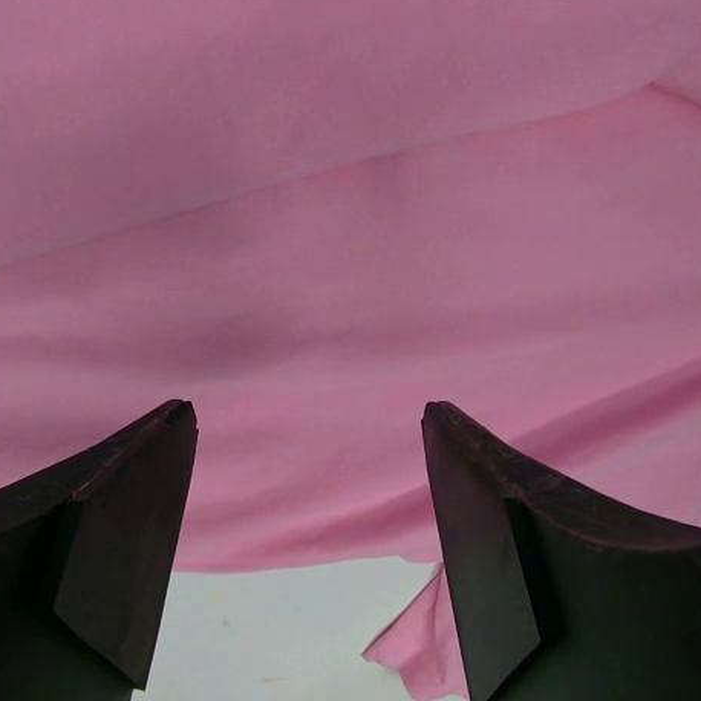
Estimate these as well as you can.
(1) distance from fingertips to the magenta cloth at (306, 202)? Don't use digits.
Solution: Seven centimetres
